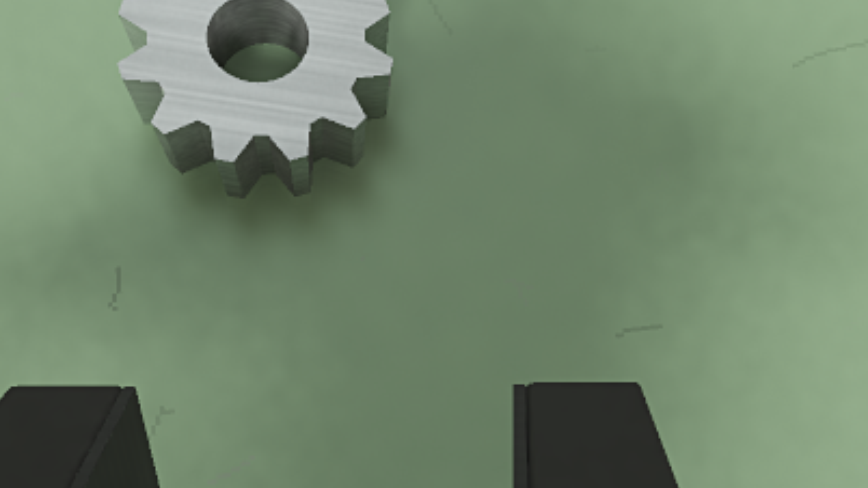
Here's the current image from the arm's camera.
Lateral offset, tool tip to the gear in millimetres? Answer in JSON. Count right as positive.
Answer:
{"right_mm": -31}
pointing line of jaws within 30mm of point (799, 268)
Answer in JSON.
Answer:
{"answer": false}
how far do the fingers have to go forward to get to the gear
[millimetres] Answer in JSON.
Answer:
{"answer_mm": 101}
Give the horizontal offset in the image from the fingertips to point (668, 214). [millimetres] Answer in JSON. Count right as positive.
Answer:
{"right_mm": 44}
